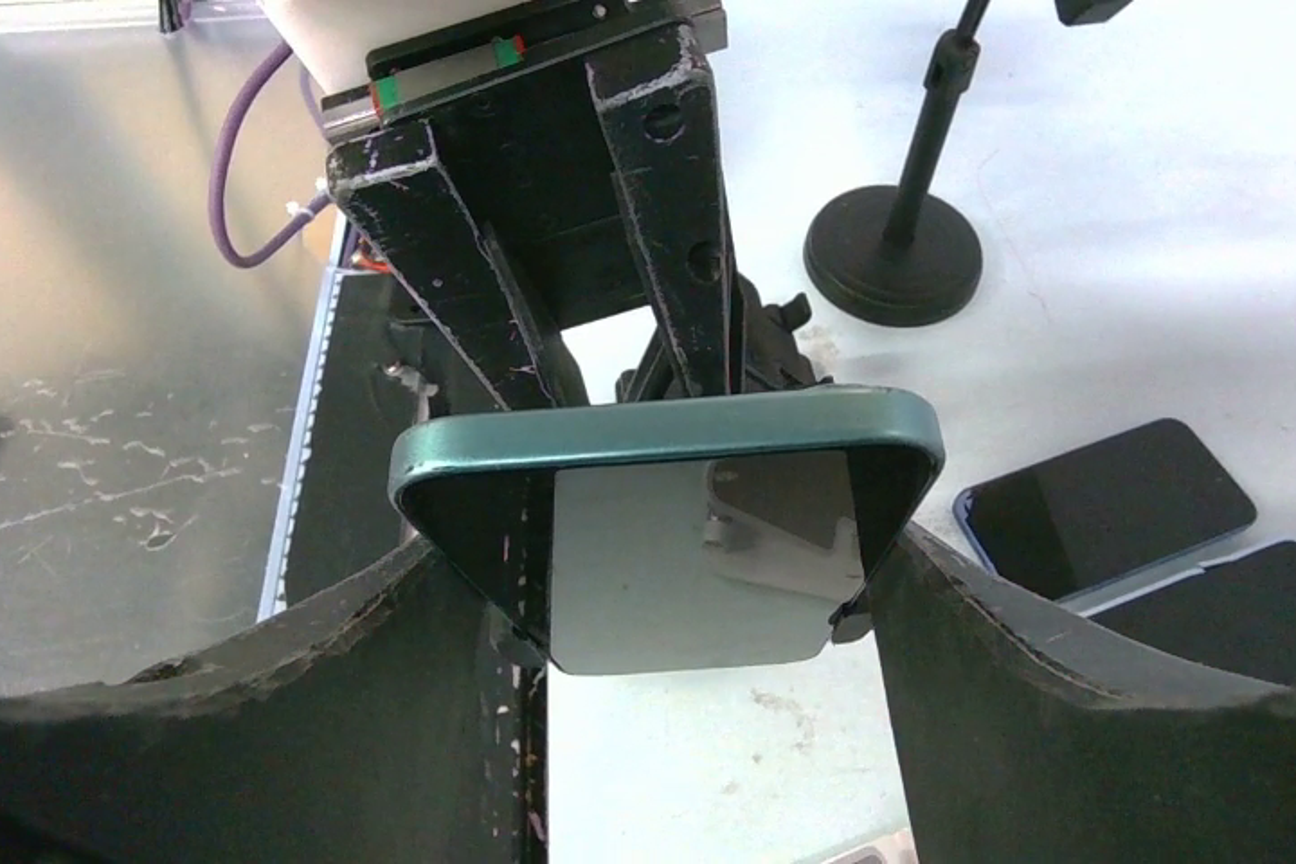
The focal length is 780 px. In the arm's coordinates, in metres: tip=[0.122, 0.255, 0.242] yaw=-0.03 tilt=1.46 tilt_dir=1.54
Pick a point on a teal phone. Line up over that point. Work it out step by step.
Teal phone: pixel (666, 530)
Spot straight below the gripper: (681, 758)
Gap right in the picture ≈ -0.001 m
Gap up in the picture ≈ -0.018 m, after correcting for the viewing angle (in raw pixels, the point is above the landing spot)
Picture right, in the arm's axes = (cos(yaw), sin(yaw)) = (cos(-0.03), sin(-0.03)) = (1.000, -0.030)
Picture up, in the arm's axes = (-sin(yaw), cos(yaw)) = (0.030, 1.000)
Move = gap right × picture right + gap up × picture up = -0.001 × (1.000, -0.030) + (-0.018) × (0.030, 1.000) = (-0.002, -0.018) m
Goal = tip + move = (0.122, 0.255) + (-0.002, -0.018) = (0.120, 0.237) m
Distance to move = √((-0.002)² + (-0.018)²) = 0.018 m
Lined up to begin with (within 0.02 m)? 0.018 < 0.02, so yes
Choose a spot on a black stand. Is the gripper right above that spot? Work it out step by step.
Black stand: pixel (895, 251)
Spot straight below the gripper: (681, 758)
Gap right in the picture ≈ 0.135 m
Gap up in the picture ≈ 0.294 m
Picture right, in the arm's axes = (cos(yaw), sin(yaw)) = (cos(-0.03), sin(-0.03)) = (1.000, -0.030)
Picture up, in the arm's axes = (-sin(yaw), cos(yaw)) = (0.030, 1.000)
Move = gap right × picture right + gap up × picture up = 0.135 × (1.000, -0.030) + 0.294 × (0.030, 1.000) = (0.144, 0.290) m
Goal = tip + move = (0.122, 0.255) + (0.144, 0.290) = (0.266, 0.545) m
Distance to move = √(0.144² + 0.290²) = 0.324 m
Lined up (within 0.02 m)? 0.324 ≥ 0.02, so no
